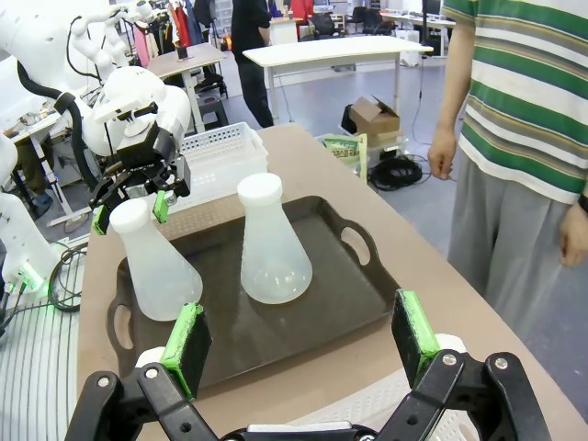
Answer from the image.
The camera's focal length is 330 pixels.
How far does the camera sit from the spot at pixel (416, 28)? Roughly is fine.
Answer:
It's roughly 217 inches from the lens.
Depth reading at the spot at pixel (307, 183)? Roughly is fine.
Answer:
Close to 27 inches.
At what distance from the camera does the spot at pixel (186, 85) appear? Roughly is fine.
Answer:
Maybe 87 inches.
Estimate the camera's range to the spot at pixel (151, 177). Roughly is fine.
Answer:
About 16 inches.
Verify: the spot at pixel (563, 129) has smaller depth from the camera than the spot at pixel (209, 413). Return a boolean.
Answer:
False
Distance, the spot at pixel (209, 413) to the spot at pixel (307, 183)? Roughly is fine.
Answer:
Straight line: 19 inches.
Please tell me the depth of the spot at pixel (408, 44) as seen from the camera. Roughly is fine.
Answer:
The spot at pixel (408, 44) sits about 80 inches away.
